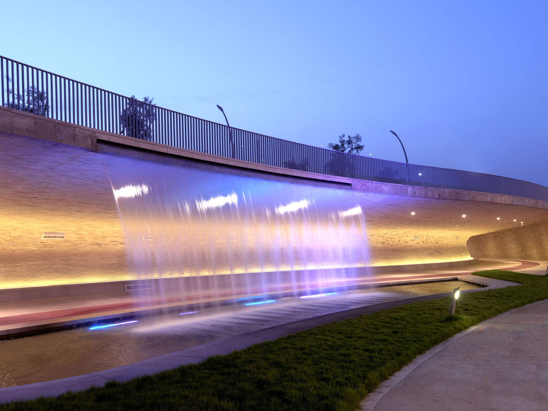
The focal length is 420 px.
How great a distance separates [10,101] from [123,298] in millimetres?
7943

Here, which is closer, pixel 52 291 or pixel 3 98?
pixel 3 98

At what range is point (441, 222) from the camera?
30.8m

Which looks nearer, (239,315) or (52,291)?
(239,315)

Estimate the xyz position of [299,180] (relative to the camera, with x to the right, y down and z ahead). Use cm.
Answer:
(121, -119, 2015)

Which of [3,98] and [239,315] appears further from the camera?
[239,315]

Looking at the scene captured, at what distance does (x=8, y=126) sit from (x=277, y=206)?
11594 millimetres

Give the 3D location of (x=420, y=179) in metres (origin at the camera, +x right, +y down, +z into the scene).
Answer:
(8.79, -1.55, 25.30)

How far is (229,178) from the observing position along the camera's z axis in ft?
55.7

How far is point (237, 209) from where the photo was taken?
57.1ft

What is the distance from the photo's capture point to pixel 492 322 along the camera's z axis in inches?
381

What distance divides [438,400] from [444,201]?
23.1 m

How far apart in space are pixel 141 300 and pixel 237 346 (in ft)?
28.4

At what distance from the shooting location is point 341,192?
21.9 meters

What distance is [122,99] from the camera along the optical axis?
13.1 m

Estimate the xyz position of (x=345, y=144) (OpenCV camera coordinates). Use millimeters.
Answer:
(9743, -8270, 57229)

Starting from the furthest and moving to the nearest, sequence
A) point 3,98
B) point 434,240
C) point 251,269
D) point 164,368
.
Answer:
point 434,240 → point 251,269 → point 3,98 → point 164,368

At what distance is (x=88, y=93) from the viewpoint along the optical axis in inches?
469

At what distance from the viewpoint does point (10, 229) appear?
48.9ft

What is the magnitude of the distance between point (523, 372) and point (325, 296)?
1154cm

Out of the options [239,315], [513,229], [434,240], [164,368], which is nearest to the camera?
[164,368]

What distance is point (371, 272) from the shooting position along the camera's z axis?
26621 millimetres

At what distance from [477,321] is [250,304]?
23.7 ft
